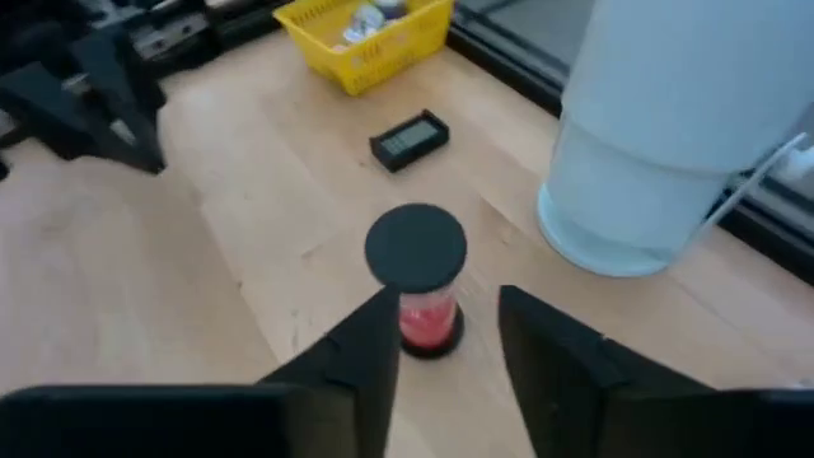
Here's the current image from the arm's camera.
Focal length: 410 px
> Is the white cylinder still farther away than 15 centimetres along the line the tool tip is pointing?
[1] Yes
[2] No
2
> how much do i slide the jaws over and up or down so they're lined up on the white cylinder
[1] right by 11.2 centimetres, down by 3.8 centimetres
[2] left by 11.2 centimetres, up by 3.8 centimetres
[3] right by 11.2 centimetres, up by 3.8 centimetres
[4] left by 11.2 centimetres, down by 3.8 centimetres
3
